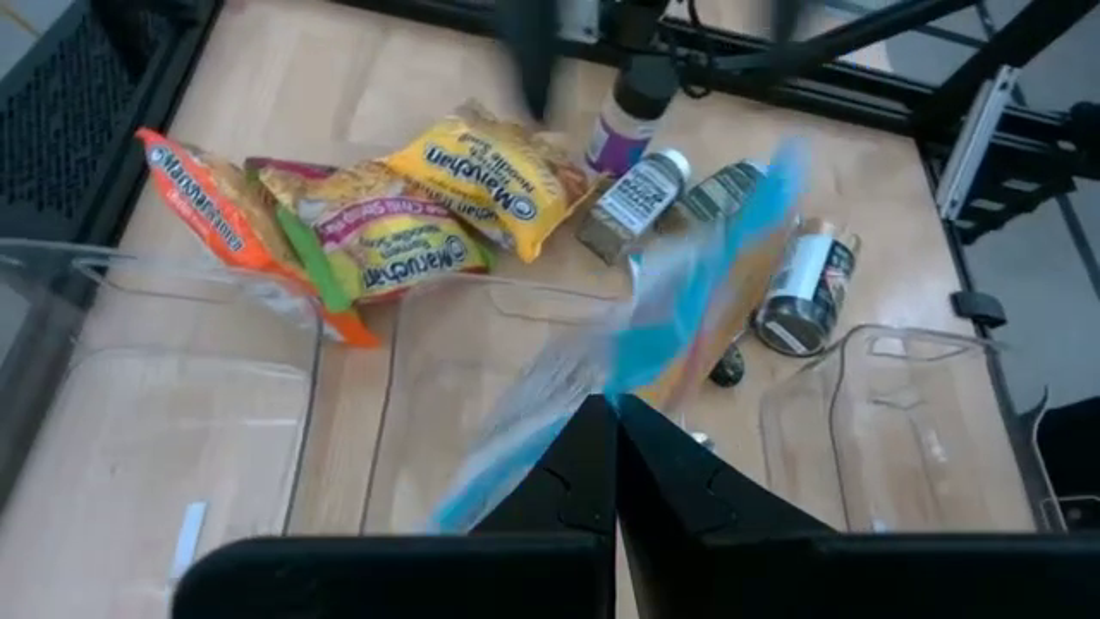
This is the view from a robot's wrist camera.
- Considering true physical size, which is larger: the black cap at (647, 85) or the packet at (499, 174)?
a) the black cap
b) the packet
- b
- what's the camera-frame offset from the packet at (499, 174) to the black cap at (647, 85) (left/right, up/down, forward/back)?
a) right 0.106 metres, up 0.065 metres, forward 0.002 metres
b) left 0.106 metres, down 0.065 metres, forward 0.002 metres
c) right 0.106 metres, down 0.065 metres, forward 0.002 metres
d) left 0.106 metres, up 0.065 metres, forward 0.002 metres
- a
